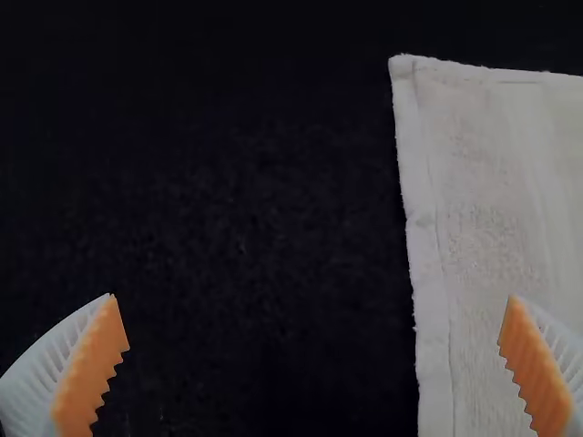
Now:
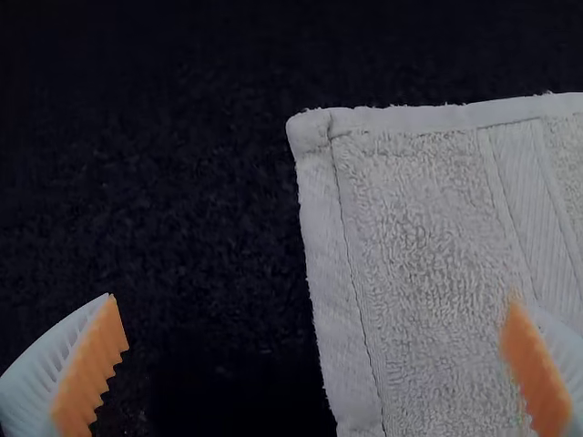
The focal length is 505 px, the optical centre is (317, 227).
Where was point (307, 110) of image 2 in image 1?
[401, 54]
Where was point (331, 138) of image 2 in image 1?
[414, 70]
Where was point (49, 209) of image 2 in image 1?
[224, 85]
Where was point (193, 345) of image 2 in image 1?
[321, 168]
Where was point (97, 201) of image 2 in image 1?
[262, 84]
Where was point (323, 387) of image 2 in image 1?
[401, 201]
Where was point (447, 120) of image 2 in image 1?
[482, 73]
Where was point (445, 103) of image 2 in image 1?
[482, 64]
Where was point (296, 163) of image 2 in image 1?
[392, 82]
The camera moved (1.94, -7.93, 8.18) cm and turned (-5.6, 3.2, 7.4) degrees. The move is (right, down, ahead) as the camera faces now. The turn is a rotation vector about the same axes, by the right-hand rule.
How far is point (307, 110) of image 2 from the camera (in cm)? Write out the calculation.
Same point in image 1: (401, 54)
Lens distortion: too large to triangulate
Depth ≈ 15.0 cm
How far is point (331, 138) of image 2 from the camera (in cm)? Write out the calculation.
Same point in image 1: (414, 70)
Lens distortion: too large to triangulate
Depth ≈ 14.7 cm
